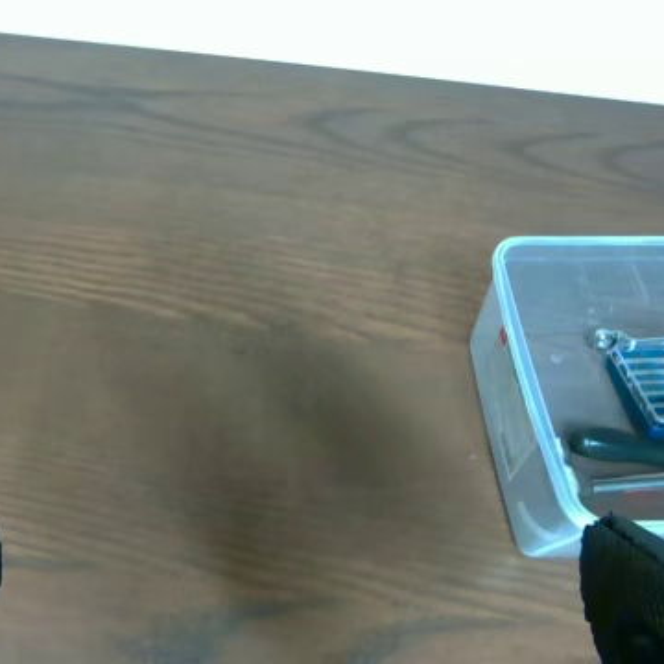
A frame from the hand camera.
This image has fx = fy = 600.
Q: how far are the fingertips from the container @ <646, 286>? (Unit: mm) No need to be exact. Format: JSON
Answer: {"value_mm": 438}
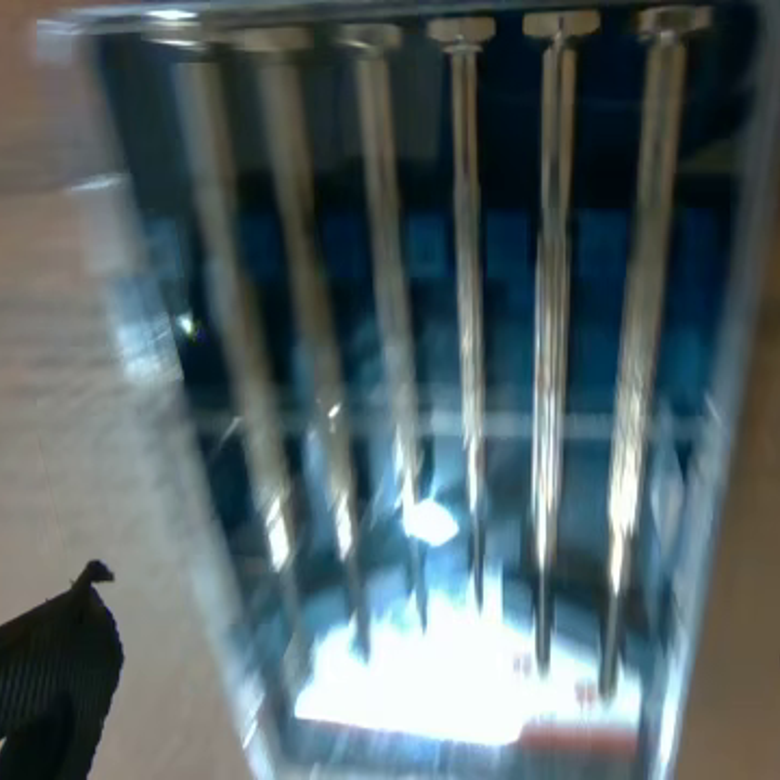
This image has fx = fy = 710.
Q: how far are the fingertips from the shiny metal shaft @ <657, 174>? (Unit: mm) No need to be exact. Format: JSON
Answer: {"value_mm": 65}
